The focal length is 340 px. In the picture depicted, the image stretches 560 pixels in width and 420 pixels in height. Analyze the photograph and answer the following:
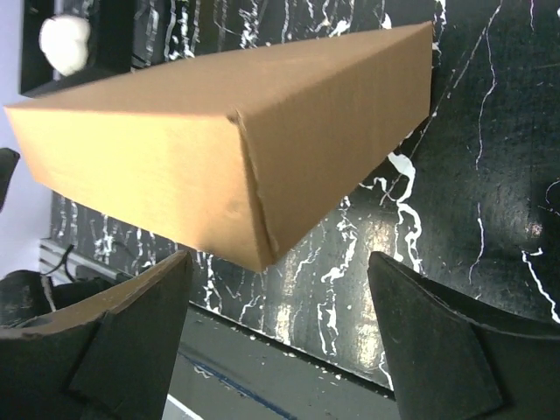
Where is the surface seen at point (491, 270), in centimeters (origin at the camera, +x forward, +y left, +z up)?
(22.2, -13.6, -3.7)

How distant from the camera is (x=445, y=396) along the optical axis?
0.080 m

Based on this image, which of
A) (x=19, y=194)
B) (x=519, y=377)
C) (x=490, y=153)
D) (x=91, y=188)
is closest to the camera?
(x=519, y=377)

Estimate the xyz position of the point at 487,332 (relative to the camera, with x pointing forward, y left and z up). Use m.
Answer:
(0.064, -0.038, -0.022)

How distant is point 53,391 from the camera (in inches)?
2.40

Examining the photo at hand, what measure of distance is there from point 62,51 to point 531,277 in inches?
26.39

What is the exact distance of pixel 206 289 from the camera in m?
0.395

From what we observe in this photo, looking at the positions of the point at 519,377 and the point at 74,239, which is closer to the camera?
the point at 519,377

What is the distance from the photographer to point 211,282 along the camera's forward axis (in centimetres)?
39.1

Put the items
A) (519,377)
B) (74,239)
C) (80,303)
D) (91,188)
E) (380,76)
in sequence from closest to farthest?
(519,377), (80,303), (380,76), (91,188), (74,239)

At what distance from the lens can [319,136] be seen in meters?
0.133

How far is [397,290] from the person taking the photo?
11.3cm

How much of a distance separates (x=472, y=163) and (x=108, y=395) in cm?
23.8

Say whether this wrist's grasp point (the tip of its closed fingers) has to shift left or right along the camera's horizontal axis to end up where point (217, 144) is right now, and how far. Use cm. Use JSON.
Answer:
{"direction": "left", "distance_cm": 1.9}

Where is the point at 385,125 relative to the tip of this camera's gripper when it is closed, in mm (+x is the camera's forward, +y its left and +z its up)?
(35, -57, 67)

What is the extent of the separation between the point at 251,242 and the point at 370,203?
6.94 inches

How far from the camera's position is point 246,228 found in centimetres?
11.7

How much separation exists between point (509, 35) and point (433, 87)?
5.2 cm

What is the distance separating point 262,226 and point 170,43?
423mm

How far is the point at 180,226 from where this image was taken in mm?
144

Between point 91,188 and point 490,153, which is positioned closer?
point 91,188

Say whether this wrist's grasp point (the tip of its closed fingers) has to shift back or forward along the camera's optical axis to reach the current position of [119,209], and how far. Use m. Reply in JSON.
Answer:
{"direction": "forward", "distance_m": 0.029}

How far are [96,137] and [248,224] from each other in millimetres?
98

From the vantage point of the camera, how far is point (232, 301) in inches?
14.58

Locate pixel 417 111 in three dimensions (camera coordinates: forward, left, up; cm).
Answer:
(22.4, -8.8, 6.7)

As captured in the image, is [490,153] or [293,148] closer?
[293,148]

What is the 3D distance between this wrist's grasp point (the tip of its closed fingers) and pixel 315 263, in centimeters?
16.1
